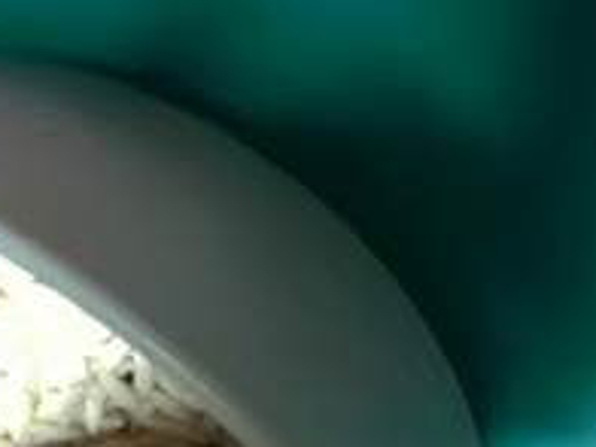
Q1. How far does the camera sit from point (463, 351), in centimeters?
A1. ~10.8 cm

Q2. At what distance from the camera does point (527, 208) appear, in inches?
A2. ~3.9 in

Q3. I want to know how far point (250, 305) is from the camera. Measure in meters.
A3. ~0.076 m

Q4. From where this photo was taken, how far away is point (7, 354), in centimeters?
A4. ~10.6 cm

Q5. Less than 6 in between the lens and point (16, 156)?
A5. yep

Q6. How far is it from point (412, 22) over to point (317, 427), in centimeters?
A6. ~4.3 cm

